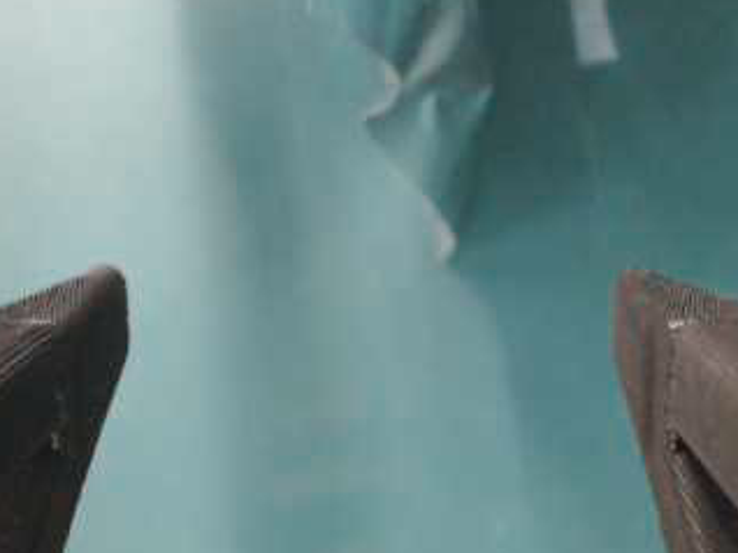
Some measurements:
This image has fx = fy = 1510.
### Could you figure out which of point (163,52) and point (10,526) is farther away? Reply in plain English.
Probably point (163,52).

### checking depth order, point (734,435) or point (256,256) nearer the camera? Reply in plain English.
Point (734,435) is nearer the lens.

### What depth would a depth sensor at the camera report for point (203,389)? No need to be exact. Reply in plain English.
It's about 14 in away.

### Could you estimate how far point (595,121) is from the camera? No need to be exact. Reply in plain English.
Its depth is about 14 in.

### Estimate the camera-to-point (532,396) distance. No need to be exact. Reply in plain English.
I'd estimate 14 in.

